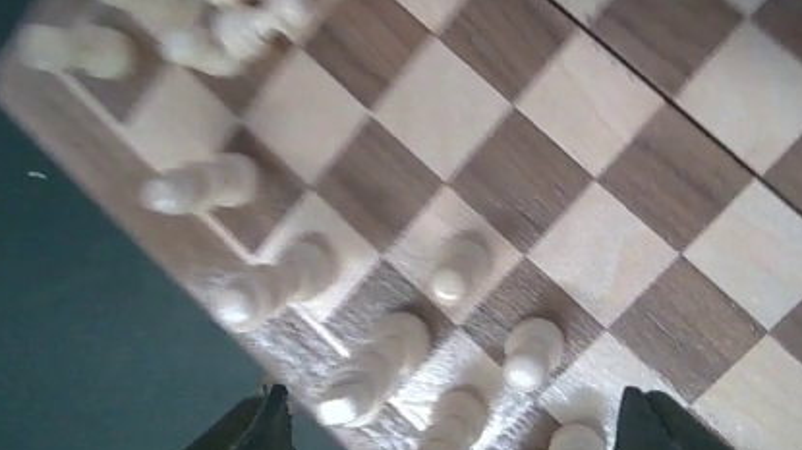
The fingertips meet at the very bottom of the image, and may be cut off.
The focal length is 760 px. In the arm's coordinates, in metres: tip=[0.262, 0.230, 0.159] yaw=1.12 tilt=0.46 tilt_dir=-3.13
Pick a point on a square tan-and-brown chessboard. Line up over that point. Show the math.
Square tan-and-brown chessboard: at (746, 147)
Spot straight below the gripper: (546, 267)
Error right in the image ≈ 0.054 m
Error up in the image ≈ 0.034 m
Image right, in the arm's axes = (cos(yaw), sin(yaw)) = (cos(1.12), sin(1.12)) = (0.436, 0.900)
Image up, in the arm's axes = (-sin(yaw), cos(yaw)) = (-0.900, 0.436)
Move = error right * image right + error up * image up = 0.054 * (0.436, 0.900) + 0.034 * (-0.900, 0.436) = (-0.007, 0.063) m
Target = tip + move = (0.262, 0.230) + (-0.007, 0.063) = (0.255, 0.293) m
Length of the move = sqrt((-0.007)^2 + 0.063^2) = 0.063 m
Lined up before the move (within 0.02 m)? 0.063 >= 0.02, so no
